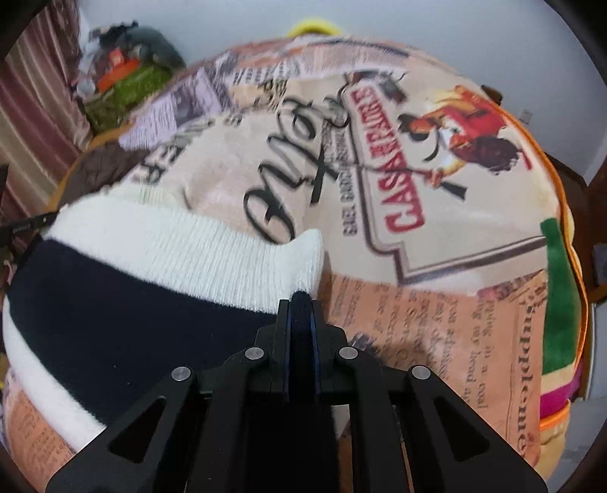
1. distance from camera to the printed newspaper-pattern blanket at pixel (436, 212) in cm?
18.3
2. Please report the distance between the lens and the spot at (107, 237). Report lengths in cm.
17.1
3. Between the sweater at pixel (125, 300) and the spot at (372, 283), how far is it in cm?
19.5
